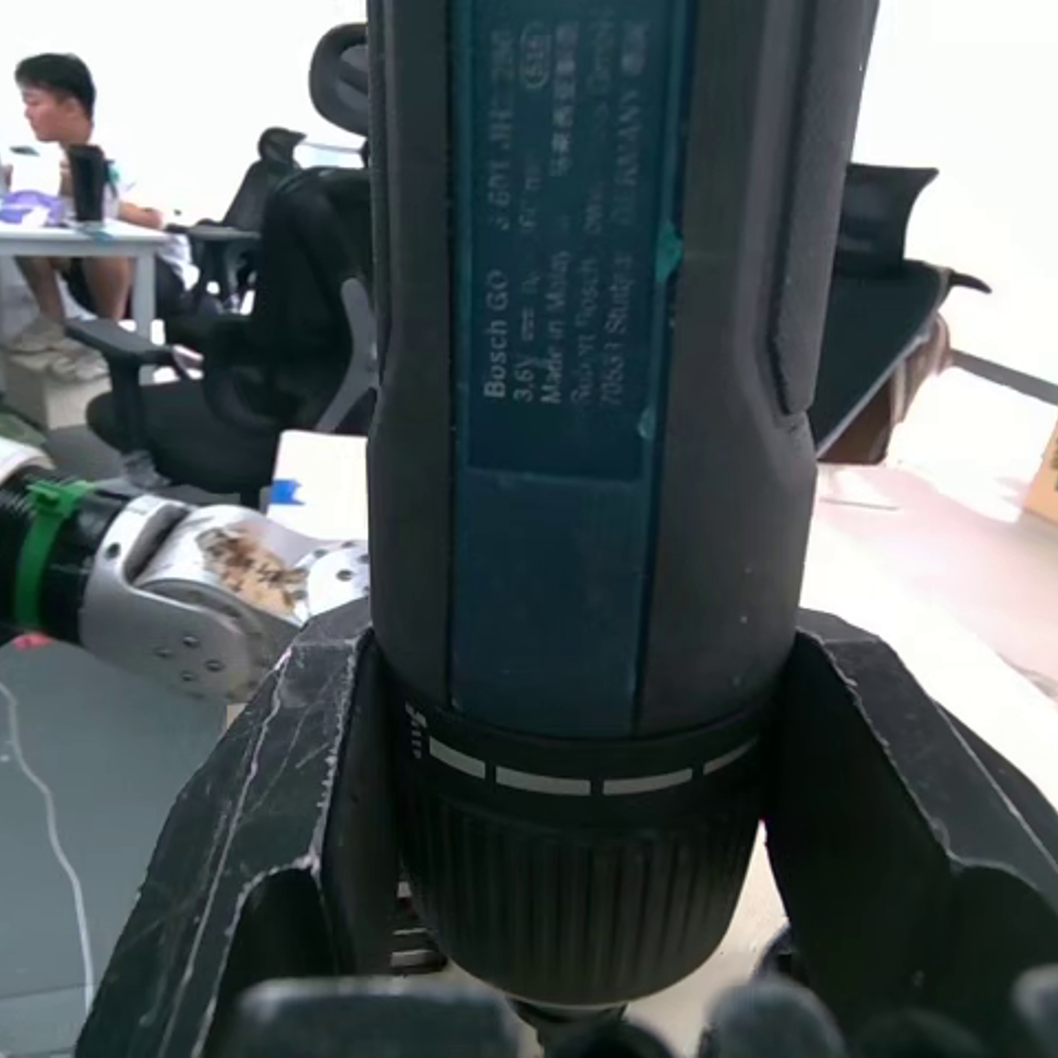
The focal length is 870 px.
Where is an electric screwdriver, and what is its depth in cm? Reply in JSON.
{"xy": [609, 177], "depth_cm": 5.8}
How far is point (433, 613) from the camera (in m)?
0.070
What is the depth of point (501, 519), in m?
0.065
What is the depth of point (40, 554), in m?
0.282
